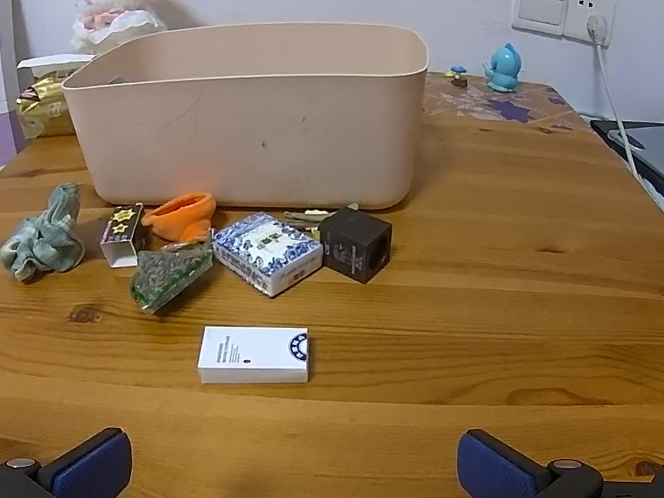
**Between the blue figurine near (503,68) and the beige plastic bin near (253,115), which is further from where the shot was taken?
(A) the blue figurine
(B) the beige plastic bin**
A

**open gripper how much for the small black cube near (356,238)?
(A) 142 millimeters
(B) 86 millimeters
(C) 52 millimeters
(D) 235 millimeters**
C

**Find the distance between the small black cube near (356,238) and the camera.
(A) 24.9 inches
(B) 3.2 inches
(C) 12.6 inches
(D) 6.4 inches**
C

